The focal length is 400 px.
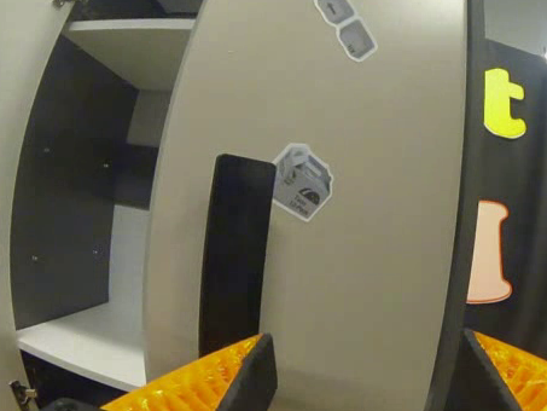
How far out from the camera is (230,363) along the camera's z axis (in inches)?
5.46

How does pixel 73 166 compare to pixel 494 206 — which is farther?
pixel 494 206

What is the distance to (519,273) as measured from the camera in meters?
0.84

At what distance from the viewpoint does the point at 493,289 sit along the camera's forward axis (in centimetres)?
83.1

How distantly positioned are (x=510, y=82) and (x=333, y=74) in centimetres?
98.4

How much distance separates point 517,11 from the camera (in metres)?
1.07

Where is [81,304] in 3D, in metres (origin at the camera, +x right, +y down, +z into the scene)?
(-0.338, 0.193, 0.589)

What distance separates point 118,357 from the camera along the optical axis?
0.45m

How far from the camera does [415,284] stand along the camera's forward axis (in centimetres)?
29.6

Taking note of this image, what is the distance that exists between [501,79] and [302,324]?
107.3 cm

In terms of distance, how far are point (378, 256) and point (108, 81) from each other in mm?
538

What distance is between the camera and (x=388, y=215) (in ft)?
0.96

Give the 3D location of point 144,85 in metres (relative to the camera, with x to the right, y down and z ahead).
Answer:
(-0.245, -0.237, 0.647)

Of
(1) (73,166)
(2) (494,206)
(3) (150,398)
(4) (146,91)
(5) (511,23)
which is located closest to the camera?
(3) (150,398)

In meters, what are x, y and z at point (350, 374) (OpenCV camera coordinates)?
(0.056, 0.161, 0.291)

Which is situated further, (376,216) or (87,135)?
(87,135)

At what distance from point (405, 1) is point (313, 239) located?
0.25 meters

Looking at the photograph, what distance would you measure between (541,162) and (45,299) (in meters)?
1.20

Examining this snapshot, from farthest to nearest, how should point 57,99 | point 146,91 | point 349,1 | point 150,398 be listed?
1. point 146,91
2. point 57,99
3. point 349,1
4. point 150,398

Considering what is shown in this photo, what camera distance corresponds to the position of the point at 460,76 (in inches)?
11.78

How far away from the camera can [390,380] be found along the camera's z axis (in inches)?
11.58

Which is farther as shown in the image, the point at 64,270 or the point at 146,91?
the point at 146,91

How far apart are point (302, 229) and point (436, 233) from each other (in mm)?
113
